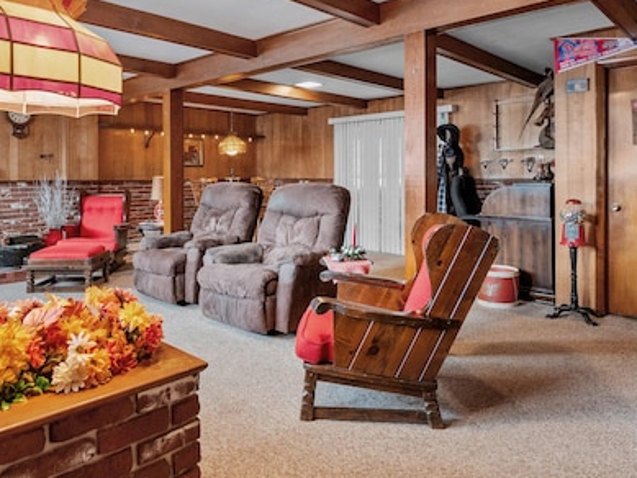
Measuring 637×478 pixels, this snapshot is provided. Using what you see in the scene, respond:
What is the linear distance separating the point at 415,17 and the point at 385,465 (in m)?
2.76

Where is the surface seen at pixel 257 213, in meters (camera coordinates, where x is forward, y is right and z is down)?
(4.90, -0.61, -0.26)

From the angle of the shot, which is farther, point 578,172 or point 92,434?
point 578,172

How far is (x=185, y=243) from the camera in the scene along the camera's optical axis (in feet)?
15.4

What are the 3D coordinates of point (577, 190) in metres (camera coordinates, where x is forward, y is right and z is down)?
(4.51, 2.18, -0.43)

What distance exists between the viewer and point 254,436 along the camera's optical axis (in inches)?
92.0

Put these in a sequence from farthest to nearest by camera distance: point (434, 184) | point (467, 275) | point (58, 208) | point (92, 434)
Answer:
point (58, 208) > point (434, 184) > point (467, 275) > point (92, 434)

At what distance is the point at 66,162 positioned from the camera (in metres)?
6.70

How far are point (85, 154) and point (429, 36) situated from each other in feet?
17.7

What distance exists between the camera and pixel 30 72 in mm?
1112

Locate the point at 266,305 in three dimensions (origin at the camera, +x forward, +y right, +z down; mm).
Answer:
(3668, -391, 469)

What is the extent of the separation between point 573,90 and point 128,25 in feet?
12.1

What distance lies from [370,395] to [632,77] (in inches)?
137

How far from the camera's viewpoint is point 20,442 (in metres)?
0.98

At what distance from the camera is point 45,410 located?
39.7 inches

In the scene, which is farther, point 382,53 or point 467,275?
point 382,53

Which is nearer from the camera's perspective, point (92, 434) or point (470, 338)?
point (92, 434)

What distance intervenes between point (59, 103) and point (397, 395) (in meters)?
2.20

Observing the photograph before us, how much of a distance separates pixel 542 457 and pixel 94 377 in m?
1.92

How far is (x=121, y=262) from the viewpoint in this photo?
20.7 feet

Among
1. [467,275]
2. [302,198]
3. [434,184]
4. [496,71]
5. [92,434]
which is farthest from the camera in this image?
[496,71]

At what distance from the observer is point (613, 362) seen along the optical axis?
3.43 meters

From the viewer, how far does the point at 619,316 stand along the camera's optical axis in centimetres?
452
